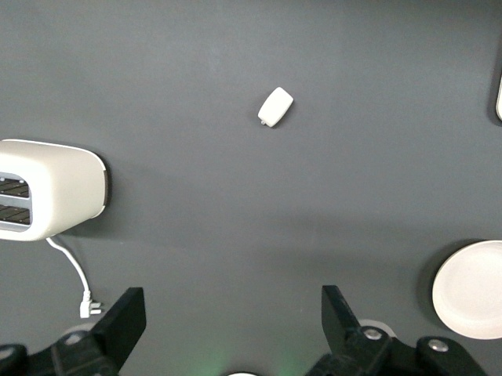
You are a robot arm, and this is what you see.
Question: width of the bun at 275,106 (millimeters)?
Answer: About 40 millimeters

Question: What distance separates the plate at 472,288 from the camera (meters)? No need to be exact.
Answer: About 0.57 meters

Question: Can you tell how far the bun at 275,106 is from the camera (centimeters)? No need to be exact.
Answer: About 51 centimeters

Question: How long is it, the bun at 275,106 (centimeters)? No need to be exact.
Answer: About 7 centimeters

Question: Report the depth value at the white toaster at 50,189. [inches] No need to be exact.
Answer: About 17 inches

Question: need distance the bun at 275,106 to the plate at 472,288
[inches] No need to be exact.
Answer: About 20 inches

